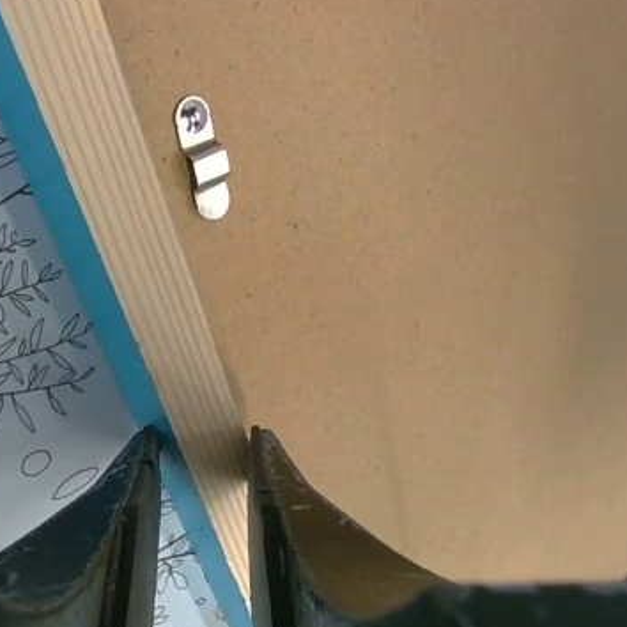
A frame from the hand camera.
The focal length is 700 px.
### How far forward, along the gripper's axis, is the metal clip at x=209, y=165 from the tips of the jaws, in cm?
2.8

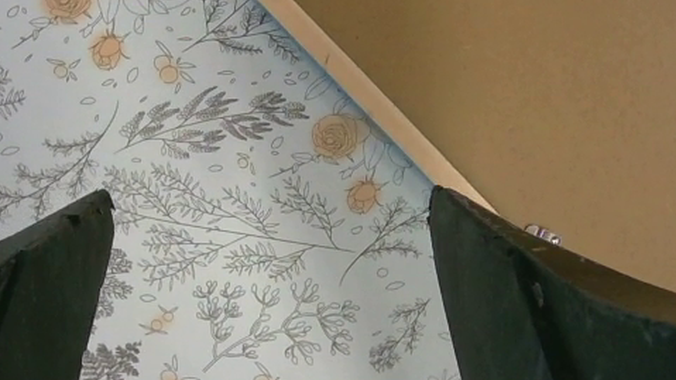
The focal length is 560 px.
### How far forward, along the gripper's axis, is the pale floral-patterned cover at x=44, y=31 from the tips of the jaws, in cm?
17.2

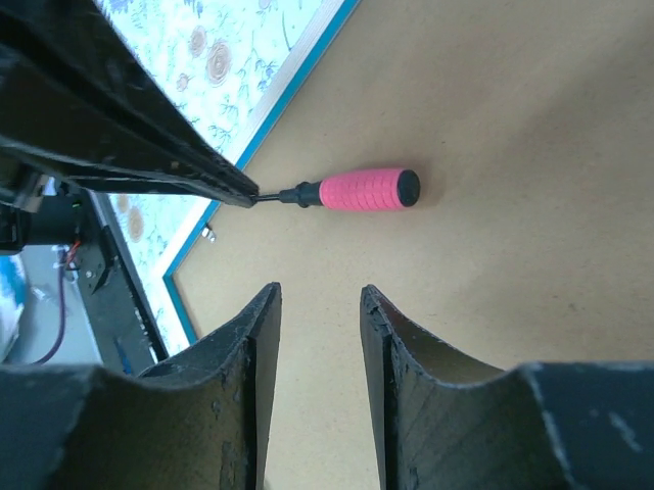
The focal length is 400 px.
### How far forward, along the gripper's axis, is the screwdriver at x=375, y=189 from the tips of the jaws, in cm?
6.8

